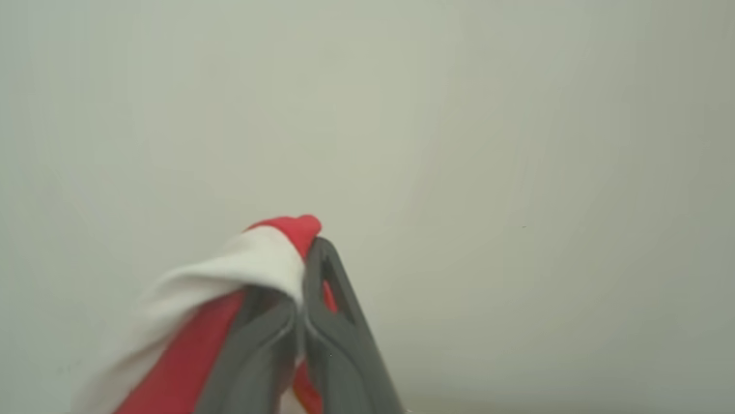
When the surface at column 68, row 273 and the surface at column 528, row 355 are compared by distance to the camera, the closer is the surface at column 68, row 273.
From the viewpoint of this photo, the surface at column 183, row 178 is 23 in away.
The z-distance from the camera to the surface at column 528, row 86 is 24 in.
